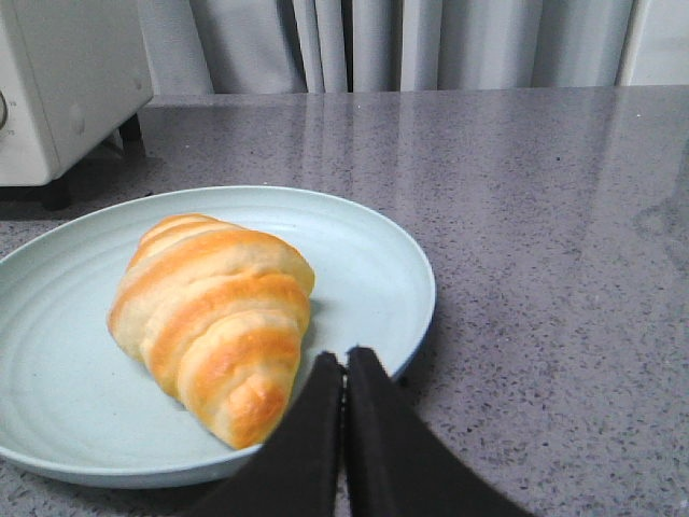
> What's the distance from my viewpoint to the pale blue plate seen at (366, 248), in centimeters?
27.7
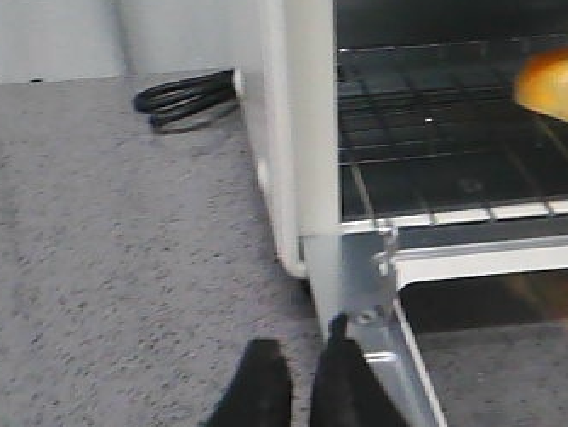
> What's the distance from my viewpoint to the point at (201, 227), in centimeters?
45.2
